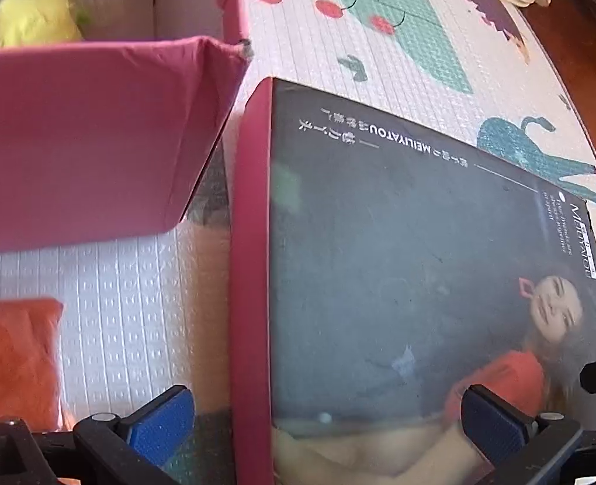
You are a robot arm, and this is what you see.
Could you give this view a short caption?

A pink box beside its dark printed lid on a colourful play mat.

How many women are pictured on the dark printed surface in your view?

There is one woman pictured on it.

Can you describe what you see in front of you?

A pink box with something yellow inside sits at the upper left, and beside it lies a dark panel with a pink edge, printed with a picture of a woman in a red top. An orange-red packet is at the left, all on a pale textured mat with colourful printed pictures. My two gripper fingers with blue pads show along the bottom.

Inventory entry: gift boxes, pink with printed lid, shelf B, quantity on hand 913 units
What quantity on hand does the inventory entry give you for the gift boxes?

The entry gives 913 units on hand.

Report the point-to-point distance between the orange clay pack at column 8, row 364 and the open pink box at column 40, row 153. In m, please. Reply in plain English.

It comes to 0.075 m.

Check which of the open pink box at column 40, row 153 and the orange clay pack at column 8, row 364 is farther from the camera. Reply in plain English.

The orange clay pack is further away.

